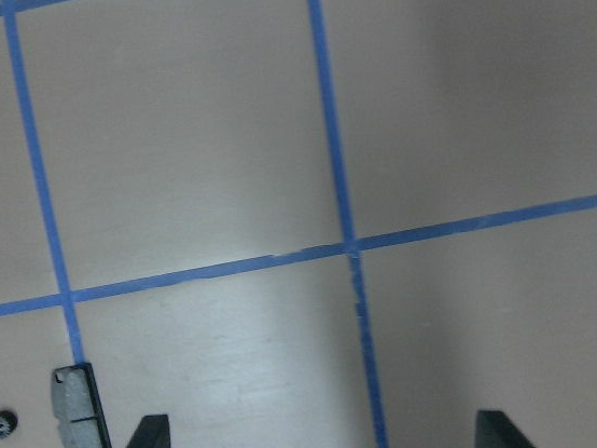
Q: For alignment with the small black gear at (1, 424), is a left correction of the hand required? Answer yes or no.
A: yes
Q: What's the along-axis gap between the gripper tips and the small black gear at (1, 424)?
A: roughly 0.253 m
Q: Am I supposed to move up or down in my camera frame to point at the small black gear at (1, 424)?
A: down
